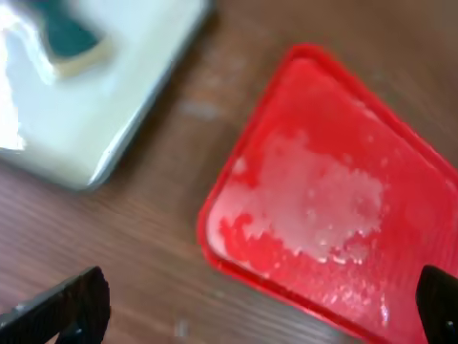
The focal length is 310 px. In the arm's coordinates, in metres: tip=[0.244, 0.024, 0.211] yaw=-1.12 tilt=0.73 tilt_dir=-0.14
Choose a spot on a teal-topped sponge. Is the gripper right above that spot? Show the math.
Teal-topped sponge: at (66, 34)
Going straight down, the gripper lands at: (156, 234)
Error right in the picture ~ -0.088 m
Error up in the picture ~ 0.176 m
Picture right, in the arm's axes = (cos(yaw), sin(yaw)) = (cos(-1.12), sin(-1.12)) = (0.436, -0.900)
Picture up, in the arm's axes = (-sin(yaw), cos(yaw)) = (0.900, 0.436)
Move = error right * picture right + error up * picture up = -0.088 * (0.436, -0.900) + 0.176 * (0.900, 0.436) = (0.120, 0.156) m
New position = tip + move = (0.244, 0.024) + (0.120, 0.156) = (0.364, 0.180) m
Distance to move = sqrt(0.120**2 + 0.156**2) = 0.197 m
Lined up (within 0.02 m)? 0.197 >= 0.02, so no
